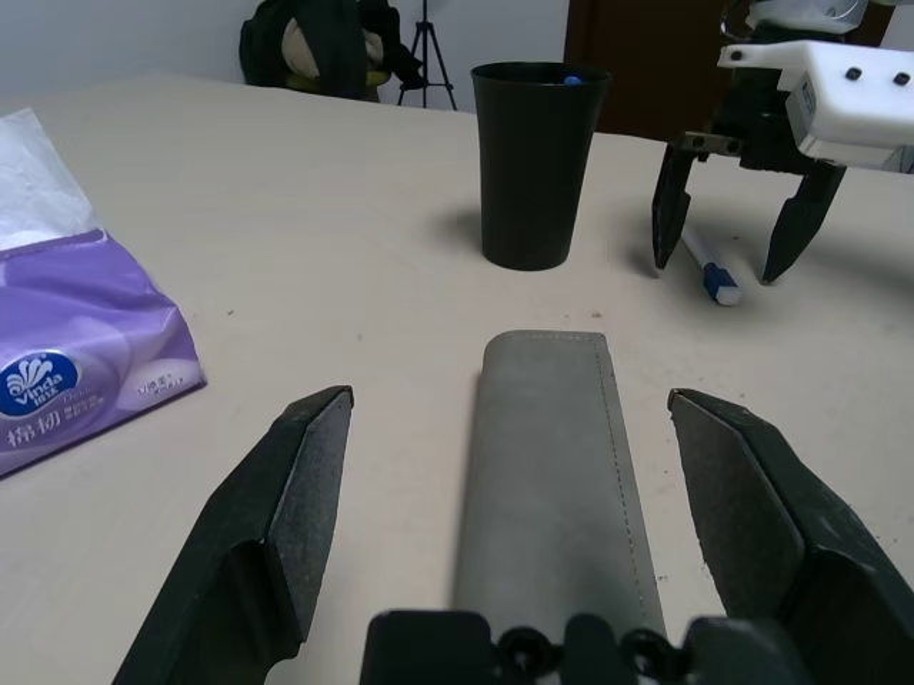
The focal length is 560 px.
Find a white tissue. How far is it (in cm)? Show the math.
Pixel: (46, 206)
Opposite edges: (22, 112), (49, 239)
Apparent span = sqrt((49 - 22)^2 + (239 - 112)^2) = 130 px
Physical span ≈ 5.1 cm
Depth = focal length * physical span / apparent span = 560 * 5.1 / 130 = 22.0 cm
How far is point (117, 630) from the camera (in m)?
0.171
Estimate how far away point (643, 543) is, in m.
0.170
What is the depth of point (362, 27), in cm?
149.0
